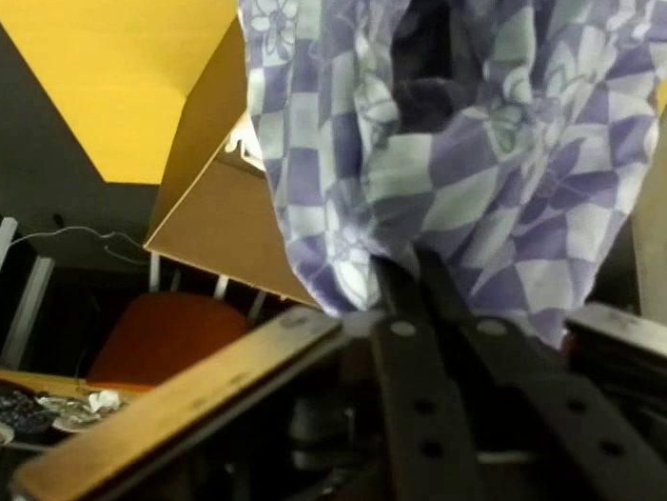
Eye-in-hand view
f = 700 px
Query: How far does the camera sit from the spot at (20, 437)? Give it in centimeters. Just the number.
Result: 287.1
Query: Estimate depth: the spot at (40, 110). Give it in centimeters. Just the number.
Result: 245.0
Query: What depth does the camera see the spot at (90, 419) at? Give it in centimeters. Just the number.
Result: 272.7
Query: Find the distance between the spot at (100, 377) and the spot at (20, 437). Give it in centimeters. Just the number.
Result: 58.1
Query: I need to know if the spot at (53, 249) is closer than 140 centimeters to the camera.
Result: No
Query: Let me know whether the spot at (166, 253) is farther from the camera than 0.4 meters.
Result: Yes
